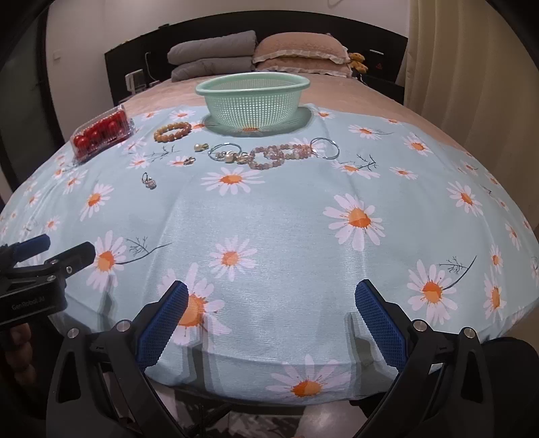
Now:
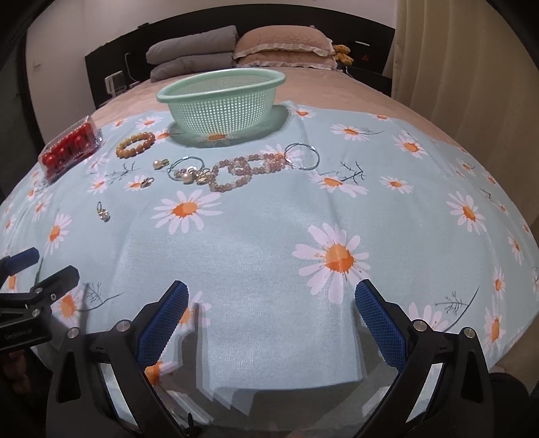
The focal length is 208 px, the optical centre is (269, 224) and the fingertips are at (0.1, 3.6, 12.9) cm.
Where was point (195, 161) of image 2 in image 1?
[233, 147]
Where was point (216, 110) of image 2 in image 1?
[249, 106]
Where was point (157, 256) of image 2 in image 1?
[209, 212]
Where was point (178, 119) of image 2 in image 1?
[213, 112]
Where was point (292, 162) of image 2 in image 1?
[316, 152]
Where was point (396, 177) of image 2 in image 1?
[403, 168]
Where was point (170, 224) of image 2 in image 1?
[220, 188]
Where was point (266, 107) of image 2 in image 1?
[293, 107]
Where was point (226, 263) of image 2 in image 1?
[270, 217]
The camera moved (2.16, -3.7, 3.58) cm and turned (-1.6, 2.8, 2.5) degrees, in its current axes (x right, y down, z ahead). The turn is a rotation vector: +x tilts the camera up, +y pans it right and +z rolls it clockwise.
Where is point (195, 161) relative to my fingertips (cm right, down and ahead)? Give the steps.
Match in image 1: (233, 147)
Lens distortion: too large to triangulate
Depth by eye ≈ 23.3 cm
Right of the camera ≈ -9.0 cm
Down from the camera ≈ -7.5 cm
Offset = (right, down, depth) - fingertips = (-9.0, -7.5, 23.3) - (0.1, 3.6, 12.9) = (-9.1, -11.1, 10.4) cm
Would the fingertips close on that exact spot? no
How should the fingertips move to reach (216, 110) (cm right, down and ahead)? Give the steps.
Match in image 1: (249, 106)
Lens distortion: too large to triangulate
Depth by eye ≈ 22.8 cm
Right of the camera ≈ -6.7 cm
Down from the camera ≈ -14.4 cm
Offset = (right, down, depth) - fingertips = (-6.7, -14.4, 22.8) - (0.1, 3.6, 12.9) = (-6.8, -18.0, 9.9) cm
Would the fingertips close on that exact spot? no
